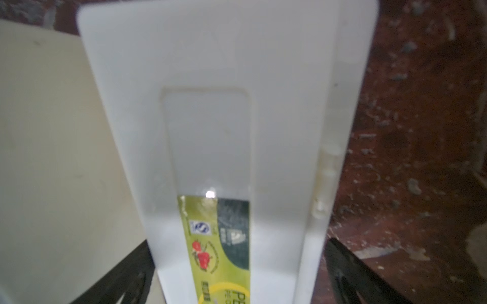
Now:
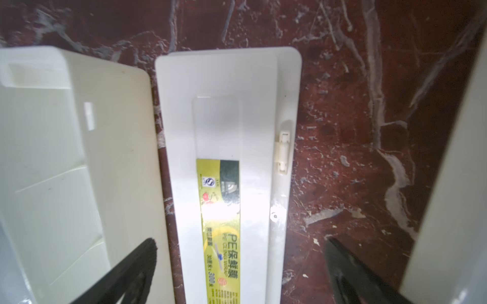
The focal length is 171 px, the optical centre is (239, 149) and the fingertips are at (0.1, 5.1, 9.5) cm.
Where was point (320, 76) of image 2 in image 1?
[398, 49]
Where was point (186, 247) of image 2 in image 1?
[174, 300]
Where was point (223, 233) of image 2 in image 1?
[225, 290]
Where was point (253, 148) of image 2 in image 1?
[278, 178]
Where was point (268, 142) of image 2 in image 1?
[307, 169]
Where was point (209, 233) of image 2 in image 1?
[205, 288]
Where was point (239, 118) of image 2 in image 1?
[253, 132]
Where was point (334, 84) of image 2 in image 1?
[422, 63]
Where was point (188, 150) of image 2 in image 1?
[163, 181]
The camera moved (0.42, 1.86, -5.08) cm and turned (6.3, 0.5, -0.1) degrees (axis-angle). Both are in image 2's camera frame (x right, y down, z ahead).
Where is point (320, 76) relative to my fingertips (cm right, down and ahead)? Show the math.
Same point in image 1: (398, 49)
Lens distortion: small
With the camera's turn undone = (398, 49) rotated by (-6.3, -0.5, 0.1) degrees = (387, 74)
Parallax in x = 387 - 320 = 67 px
Pixels from centre = 387 - 239 = 148 px
Depth = (focal length * move right - pixels from centre * move ahead) / parallax = (171 * 0.42 - 148 * (-5.08)) / 67 = (71.82 - (-751.84)) / 67 = 823.66 / 67 = 12.3 cm
Right of the camera: about 5.9 cm
Down from the camera: about -4.9 cm
From the fingertips = (right, down, depth) - fingertips = (5.9, -4.9, 12.3) - (0.1, 5.1, 9.5) = (5.8, -10.0, 2.8) cm
Between the fingers? no
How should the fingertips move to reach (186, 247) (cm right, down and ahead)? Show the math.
Same point in image 1: (174, 300)
Lens distortion: small
With the camera's turn undone = (174, 300) rotated by (-6.3, -0.5, 0.1) degrees = (164, 338)
Parallax in y = 338 - 247 = 91 px
Pixels from centre = 338 - 149 = 189 px
Depth = (focal length * move down - pixels from centre * move ahead) / parallax = (171 * 1.86 - 189 * (-5.08)) / 91 = (318.06 - (-960.12)) / 91 = 1278.18 / 91 = 14.0 cm
Right of the camera: about -4.4 cm
Down from the camera: about 7.4 cm
From the fingertips = (right, down, depth) - fingertips = (-4.4, 7.4, 14.0) - (0.1, 5.1, 9.5) = (-4.5, 2.3, 4.5) cm
Between the fingers? no
